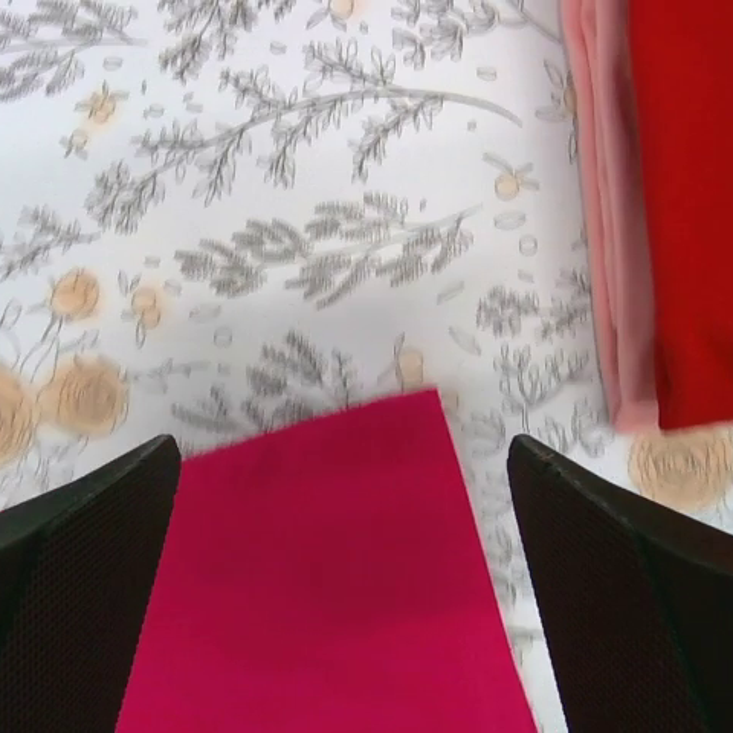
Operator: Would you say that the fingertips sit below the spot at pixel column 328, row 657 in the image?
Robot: no
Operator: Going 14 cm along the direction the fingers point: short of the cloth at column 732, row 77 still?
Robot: no
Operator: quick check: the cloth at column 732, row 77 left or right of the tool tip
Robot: right
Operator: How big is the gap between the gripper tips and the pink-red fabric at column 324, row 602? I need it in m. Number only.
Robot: 0.100
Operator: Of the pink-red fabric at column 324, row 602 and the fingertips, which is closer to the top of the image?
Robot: the fingertips
